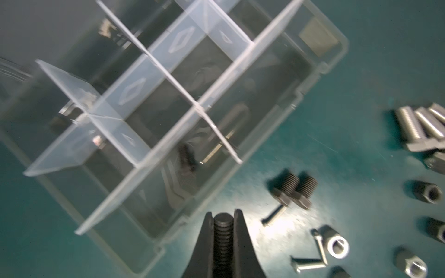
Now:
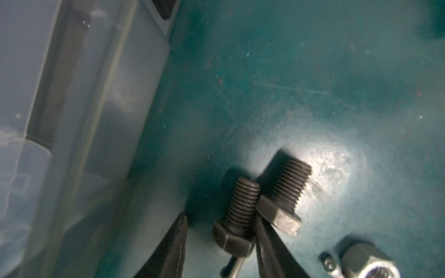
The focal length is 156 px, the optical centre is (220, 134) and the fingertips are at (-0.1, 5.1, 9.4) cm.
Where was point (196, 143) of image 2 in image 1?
[274, 150]
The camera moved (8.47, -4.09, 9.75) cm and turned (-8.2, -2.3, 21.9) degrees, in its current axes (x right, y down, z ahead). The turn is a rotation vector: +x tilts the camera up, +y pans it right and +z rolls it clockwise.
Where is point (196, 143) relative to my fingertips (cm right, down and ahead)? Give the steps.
Match in image 1: (274, 150)
Lens distortion: small
Without the rotation = (274, 150) rotated by (8.2, 2.3, -21.9) degrees = (279, 105)
Disparity in x = 279 − 196 = 83 px
Pixels from centre = 279 − 220 = 59 px
Depth = (focal length × move right − pixels from centre × move ahead) ÷ disparity = (156 × 8.47 − 59 × 9.75) ÷ 83 = (1321.32 − 575.25) ÷ 83 = 746.07 ÷ 83 = 9.0 cm
Right of the camera = (x − centre x) × depth ÷ focal length = (196 − 220) × 9.0 ÷ 156 = -1.4 cm
Down from the camera = (y − centre y) × depth ÷ focal length = (143 − 134) × 9.0 ÷ 156 = 0.5 cm
From the fingertips = (right, down, depth) − fingertips = (-1.4, 0.5, 9.0) − (-0.1, 5.1, 9.4) = (-1.3, -4.6, -0.4) cm
Between the fingers? no
